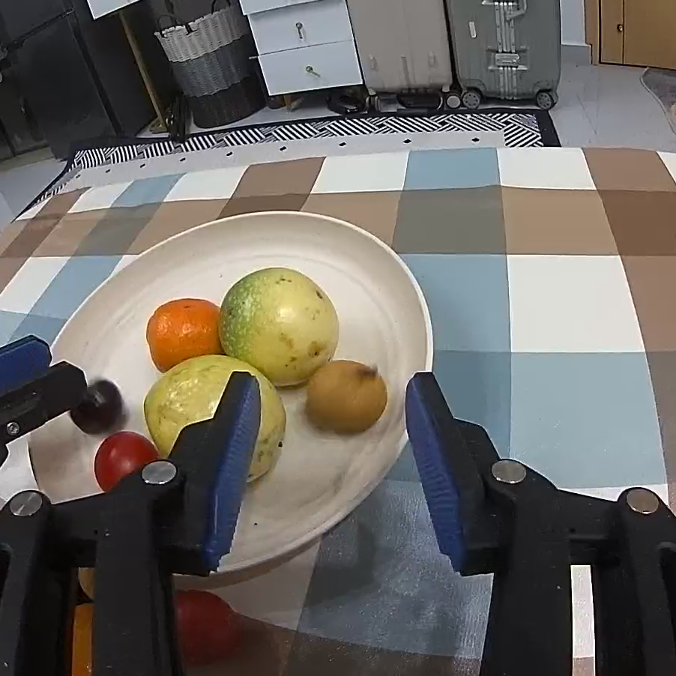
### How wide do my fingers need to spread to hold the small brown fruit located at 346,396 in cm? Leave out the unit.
3.4

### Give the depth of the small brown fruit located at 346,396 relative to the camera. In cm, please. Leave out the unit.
18.1

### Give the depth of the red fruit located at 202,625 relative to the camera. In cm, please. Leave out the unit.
12.2

